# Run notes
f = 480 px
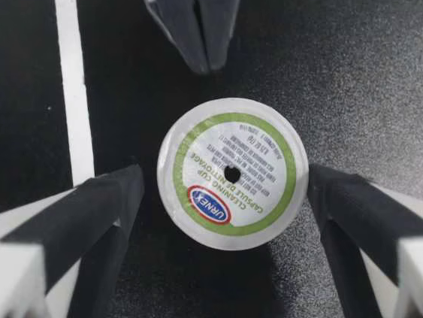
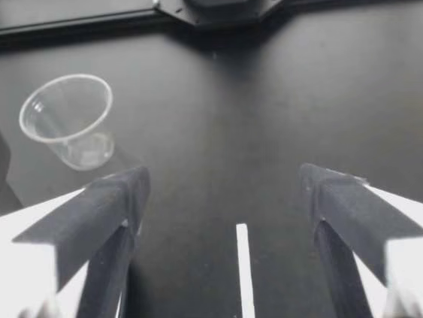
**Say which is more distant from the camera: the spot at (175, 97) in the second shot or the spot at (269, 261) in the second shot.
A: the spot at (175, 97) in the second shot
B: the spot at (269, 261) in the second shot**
A: the spot at (175, 97) in the second shot

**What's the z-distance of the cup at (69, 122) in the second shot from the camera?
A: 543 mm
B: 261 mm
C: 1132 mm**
A: 543 mm

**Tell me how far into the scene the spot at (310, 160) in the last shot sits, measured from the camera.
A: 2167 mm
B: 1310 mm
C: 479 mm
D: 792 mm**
C: 479 mm

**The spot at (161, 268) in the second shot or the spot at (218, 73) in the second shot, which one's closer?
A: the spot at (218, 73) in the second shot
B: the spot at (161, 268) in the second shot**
B: the spot at (161, 268) in the second shot

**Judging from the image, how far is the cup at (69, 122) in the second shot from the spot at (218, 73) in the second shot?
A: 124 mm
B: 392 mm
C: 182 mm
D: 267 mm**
C: 182 mm

